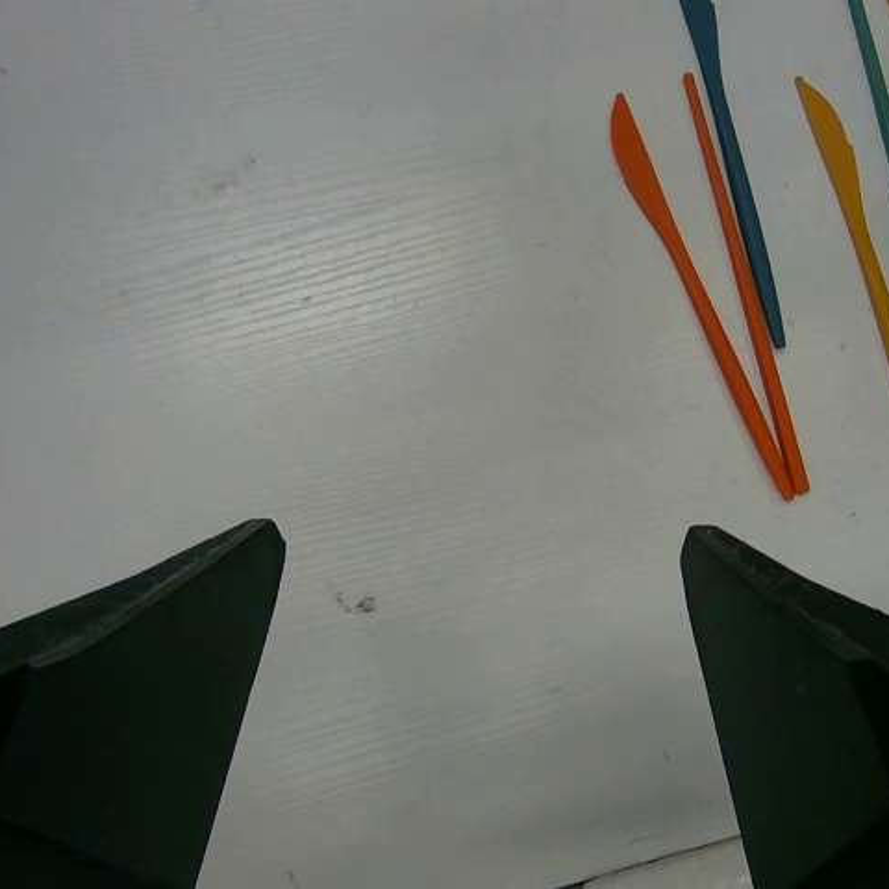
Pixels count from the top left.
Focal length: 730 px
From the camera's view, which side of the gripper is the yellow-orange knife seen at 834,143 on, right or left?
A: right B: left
A
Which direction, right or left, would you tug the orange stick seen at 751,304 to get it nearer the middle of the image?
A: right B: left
B
